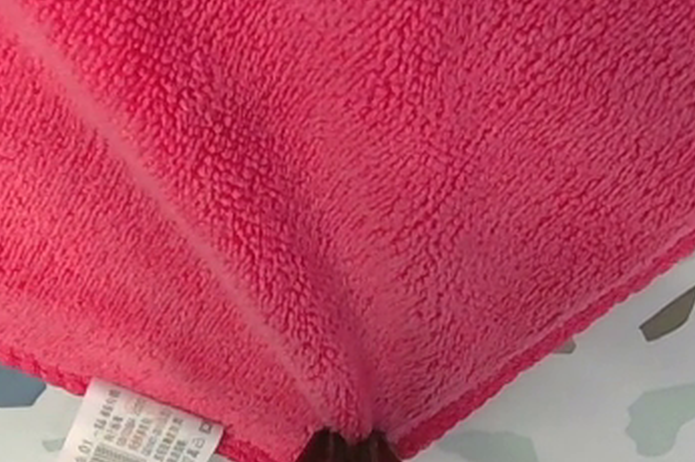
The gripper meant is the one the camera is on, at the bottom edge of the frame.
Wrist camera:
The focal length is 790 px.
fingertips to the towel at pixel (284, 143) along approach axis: 5 mm
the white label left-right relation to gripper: left
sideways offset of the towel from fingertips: left: 8 mm
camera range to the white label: 143 mm
